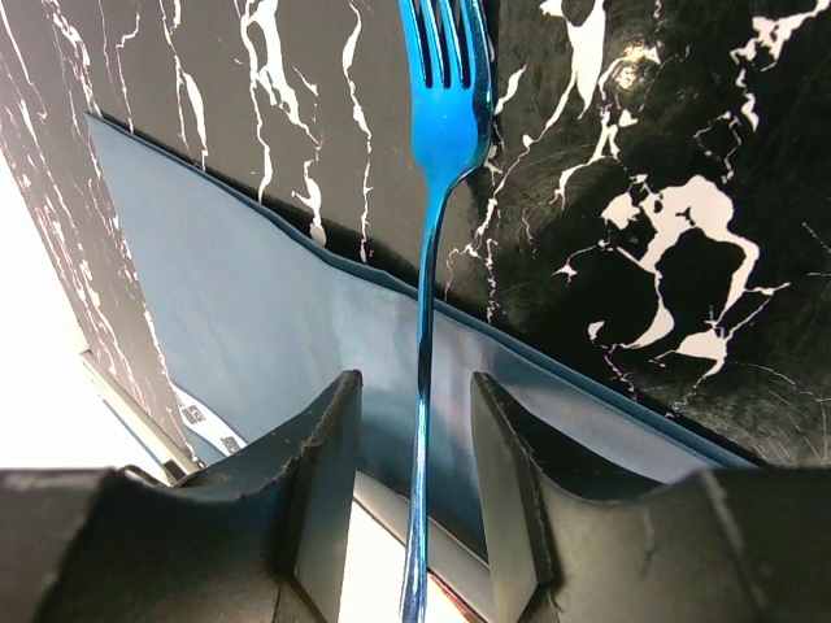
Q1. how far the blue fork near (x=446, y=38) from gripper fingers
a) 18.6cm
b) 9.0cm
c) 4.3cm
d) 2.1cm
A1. b) 9.0cm

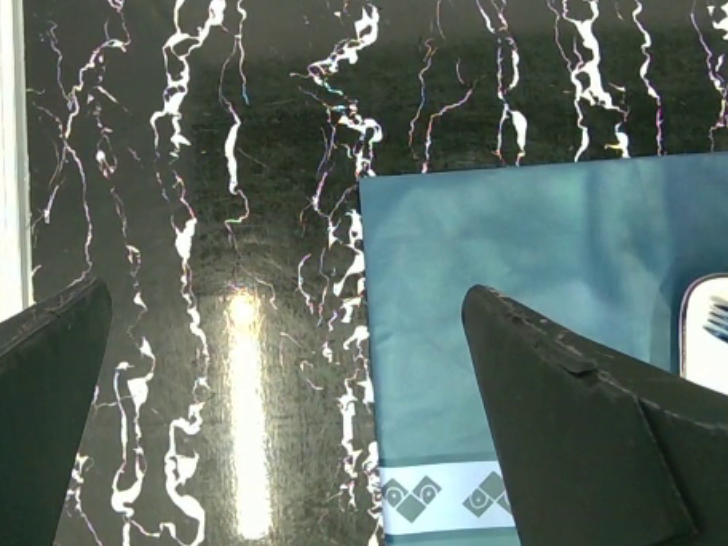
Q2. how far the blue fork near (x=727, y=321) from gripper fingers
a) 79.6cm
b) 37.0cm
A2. b) 37.0cm

